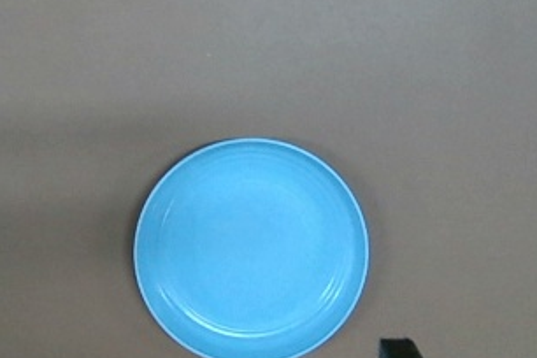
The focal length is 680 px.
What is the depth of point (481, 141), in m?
0.58
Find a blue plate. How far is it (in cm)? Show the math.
Position in the image: (250, 232)
Edges: (136, 252), (367, 252)
Size in the image = 367 - 136 = 231 px
Physical size ≈ 19.4 cm
Distance from the camera = focal length * physical size / size in the image = 680 * 19.4 / 231 = 57.1 cm
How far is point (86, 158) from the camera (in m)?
0.58
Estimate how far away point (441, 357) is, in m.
0.60
